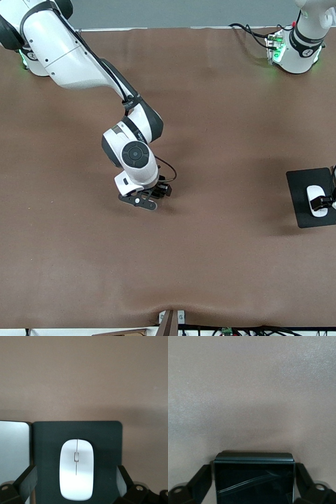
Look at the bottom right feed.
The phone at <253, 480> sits 0.034 m from the gripper's fingertips.
